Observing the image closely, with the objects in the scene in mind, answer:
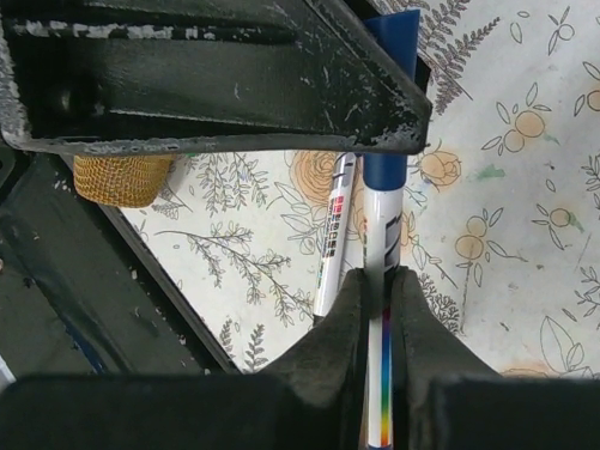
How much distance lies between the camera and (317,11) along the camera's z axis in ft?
0.332

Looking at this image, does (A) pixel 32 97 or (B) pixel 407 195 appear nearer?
(A) pixel 32 97

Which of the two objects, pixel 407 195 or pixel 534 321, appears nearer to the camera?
pixel 534 321

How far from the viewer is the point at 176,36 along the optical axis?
0.102 metres

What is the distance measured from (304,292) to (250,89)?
173 millimetres

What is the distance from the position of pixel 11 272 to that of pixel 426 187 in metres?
0.278

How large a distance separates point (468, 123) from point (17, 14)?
179mm

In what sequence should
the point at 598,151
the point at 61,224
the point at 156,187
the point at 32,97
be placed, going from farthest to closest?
1. the point at 61,224
2. the point at 156,187
3. the point at 598,151
4. the point at 32,97

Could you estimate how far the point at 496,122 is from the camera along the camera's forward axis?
22.0 centimetres

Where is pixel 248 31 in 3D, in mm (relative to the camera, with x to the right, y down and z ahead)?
(-10, -38, 104)

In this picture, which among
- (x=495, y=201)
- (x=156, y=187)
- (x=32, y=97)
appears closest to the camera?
(x=32, y=97)

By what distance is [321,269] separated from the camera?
0.255 meters

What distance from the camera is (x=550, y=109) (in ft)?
0.687

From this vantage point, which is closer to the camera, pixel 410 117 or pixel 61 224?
pixel 410 117

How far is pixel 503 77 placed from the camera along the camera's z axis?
21.8 cm

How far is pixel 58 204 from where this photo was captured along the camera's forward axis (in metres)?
0.346

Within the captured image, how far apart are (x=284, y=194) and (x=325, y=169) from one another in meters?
0.026

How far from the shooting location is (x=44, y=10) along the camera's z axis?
104 mm

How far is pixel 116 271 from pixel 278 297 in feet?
0.355

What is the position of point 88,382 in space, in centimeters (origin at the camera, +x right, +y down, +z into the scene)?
(-1.4, 1.0, 3.7)

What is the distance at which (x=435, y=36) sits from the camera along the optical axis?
0.760ft

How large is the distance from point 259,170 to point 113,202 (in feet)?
0.251

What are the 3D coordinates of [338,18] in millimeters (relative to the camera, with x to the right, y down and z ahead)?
(8, -41, 101)
